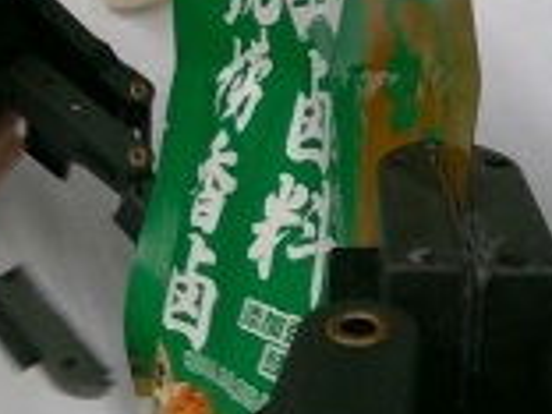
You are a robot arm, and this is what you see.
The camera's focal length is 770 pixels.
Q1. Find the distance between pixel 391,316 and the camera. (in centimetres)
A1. The camera is 7.4cm from pixel 391,316.

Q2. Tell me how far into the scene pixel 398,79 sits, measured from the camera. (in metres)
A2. Maybe 0.115m.

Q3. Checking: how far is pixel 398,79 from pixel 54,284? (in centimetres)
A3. I'd say 22.0cm.

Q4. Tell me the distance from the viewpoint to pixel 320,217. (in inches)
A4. It's roughly 6.3in from the lens.

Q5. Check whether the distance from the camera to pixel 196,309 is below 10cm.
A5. No.

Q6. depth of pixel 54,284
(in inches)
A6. It's 12.0in away.

